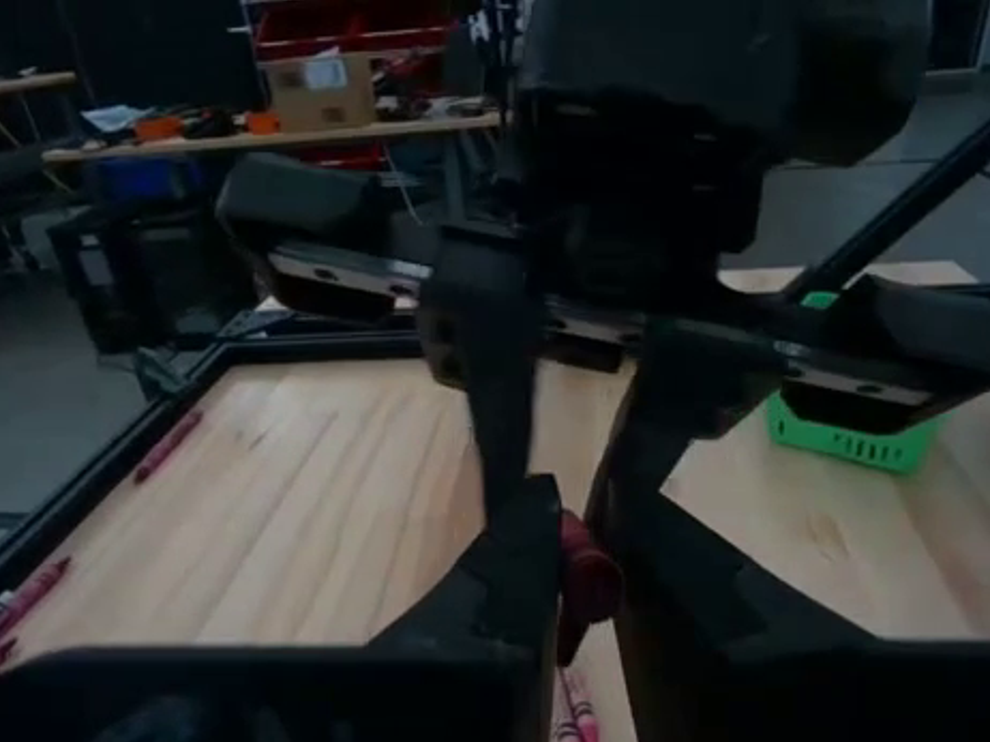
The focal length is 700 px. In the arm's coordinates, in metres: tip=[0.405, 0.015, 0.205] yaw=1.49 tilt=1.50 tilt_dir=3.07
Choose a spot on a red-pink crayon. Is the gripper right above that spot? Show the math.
Red-pink crayon: pixel (39, 586)
Where the gripper would land: below the picture
Error right in the picture ≈ -0.313 m
Error up in the picture ≈ 0.224 m
Picture right, in the arm's axes = (cos(yaw), sin(yaw)) = (cos(1.49), sin(1.49)) = (0.081, 0.997)
Picture up, in the arm's axes = (-sin(yaw), cos(yaw)) = (-0.997, 0.081)
Move = error right · picture right + error up · picture up = -0.313 · (0.081, 0.997) + 0.224 · (-0.997, 0.081) = (-0.249, -0.294) m
New position = tip + move = (0.405, 0.015) + (-0.249, -0.294) = (0.156, -0.279) m
Length of the move = √((-0.249)² + (-0.294)²) = 0.385 m
Lined up (within 0.02 m)? 0.385 ≥ 0.02, so no
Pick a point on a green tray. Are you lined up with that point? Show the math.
Green tray: pixel (892, 451)
Where the gripper would land: below the picture
Error right in the picture ≈ 0.200 m
Error up in the picture ≈ 0.283 m
Picture right, in the arm's axes = (cos(yaw), sin(yaw)) = (cos(1.49), sin(1.49)) = (0.081, 0.997)
Picture up, in the arm's axes = (-sin(yaw), cos(yaw)) = (-0.997, 0.081)
Move = error right · picture right + error up · picture up = 0.200 · (0.081, 0.997) + 0.283 · (-0.997, 0.081) = (-0.266, 0.222) m
New position = tip + move = (0.405, 0.015) + (-0.266, 0.222) = (0.139, 0.237) m
Length of the move = √((-0.266)² + 0.222²) = 0.346 m
Lined up (within 0.02 m)? 0.346 ≥ 0.02, so no
